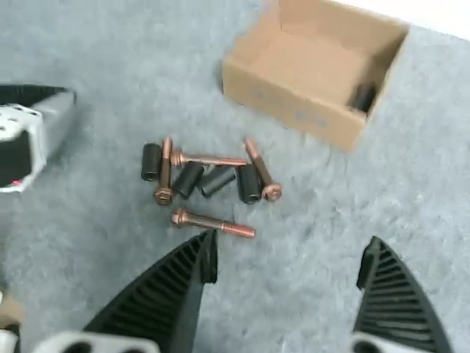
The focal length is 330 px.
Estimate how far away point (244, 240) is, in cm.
28.8
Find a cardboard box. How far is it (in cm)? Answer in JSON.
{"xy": [297, 68], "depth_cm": 38.5}
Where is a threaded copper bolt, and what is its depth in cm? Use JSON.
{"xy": [180, 158], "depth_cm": 31.8}
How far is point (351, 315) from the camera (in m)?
0.260
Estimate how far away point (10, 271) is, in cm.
27.0
